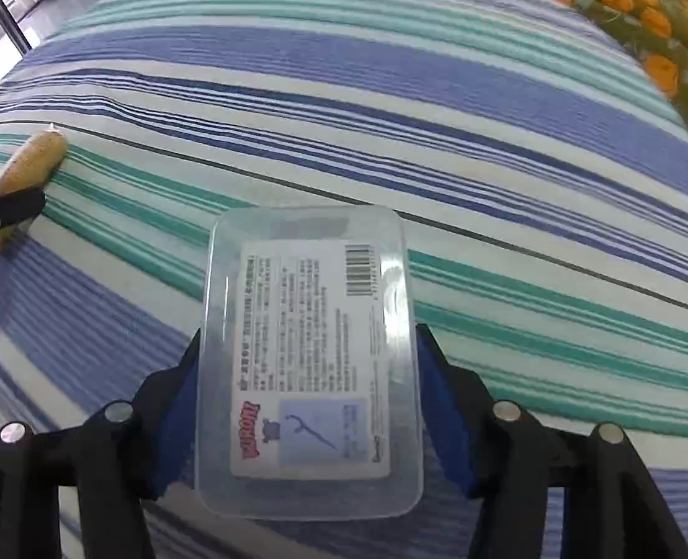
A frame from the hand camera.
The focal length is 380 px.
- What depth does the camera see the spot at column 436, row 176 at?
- roughly 16.3 centimeters
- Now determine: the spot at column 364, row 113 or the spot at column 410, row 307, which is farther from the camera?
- the spot at column 364, row 113
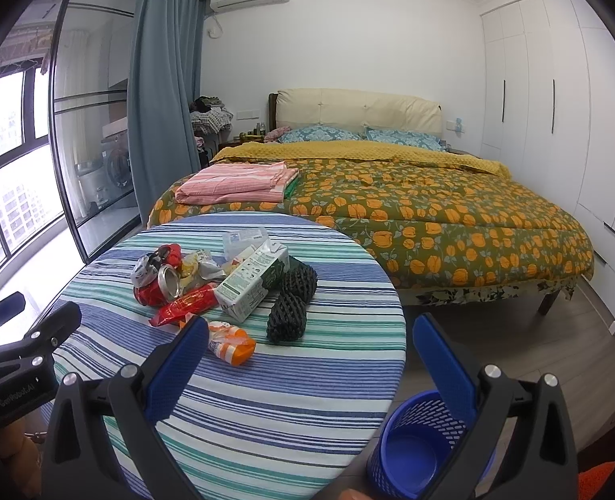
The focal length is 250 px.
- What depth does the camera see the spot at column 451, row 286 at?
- roughly 57.4 centimeters
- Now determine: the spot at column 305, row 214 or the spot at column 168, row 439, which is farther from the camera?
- the spot at column 305, row 214
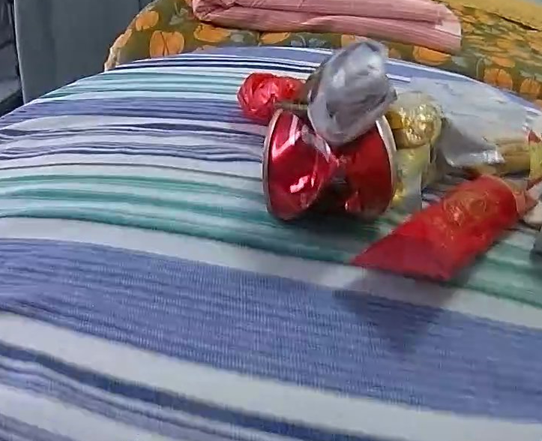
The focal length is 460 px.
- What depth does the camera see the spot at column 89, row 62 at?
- roughly 167.8 centimeters
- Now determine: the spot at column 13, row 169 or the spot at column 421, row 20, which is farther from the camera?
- the spot at column 421, row 20
